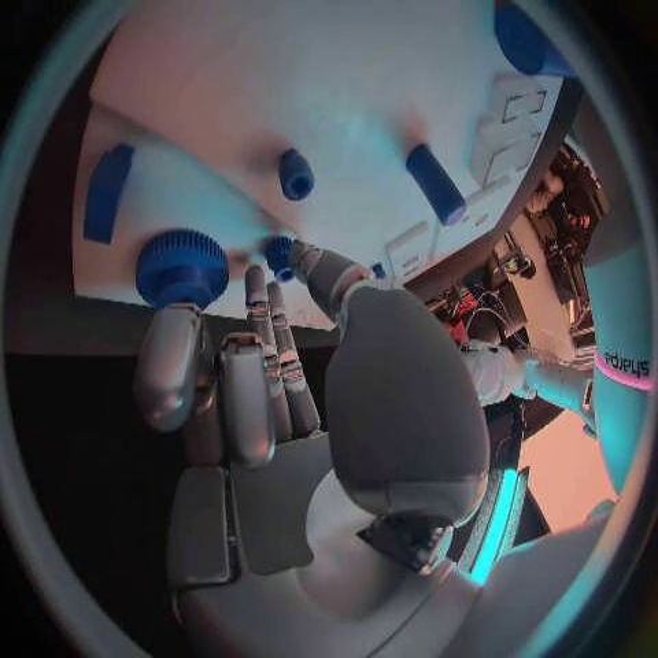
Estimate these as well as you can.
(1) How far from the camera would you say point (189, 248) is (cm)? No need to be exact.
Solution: 8
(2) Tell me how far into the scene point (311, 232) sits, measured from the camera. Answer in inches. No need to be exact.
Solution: 5
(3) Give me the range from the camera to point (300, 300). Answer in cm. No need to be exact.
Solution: 22
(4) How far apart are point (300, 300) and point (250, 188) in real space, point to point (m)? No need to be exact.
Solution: 0.15
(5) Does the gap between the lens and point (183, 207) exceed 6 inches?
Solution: Nope
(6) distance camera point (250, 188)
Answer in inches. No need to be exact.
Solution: 3
